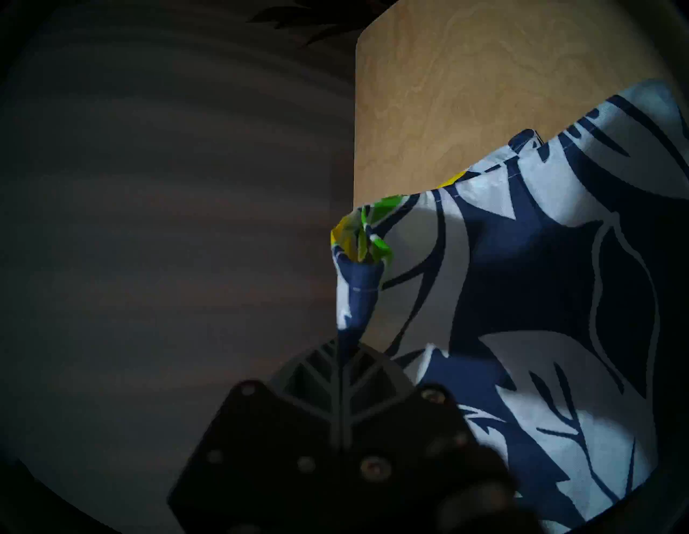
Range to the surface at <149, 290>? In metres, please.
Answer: 0.589
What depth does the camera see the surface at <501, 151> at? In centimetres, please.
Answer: 14.5
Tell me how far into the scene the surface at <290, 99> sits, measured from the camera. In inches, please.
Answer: 29.4
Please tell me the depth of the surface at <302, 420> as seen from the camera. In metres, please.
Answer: 0.064
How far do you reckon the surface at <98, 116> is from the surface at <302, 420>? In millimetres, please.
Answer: 810
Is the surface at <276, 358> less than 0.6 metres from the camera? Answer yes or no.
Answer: no
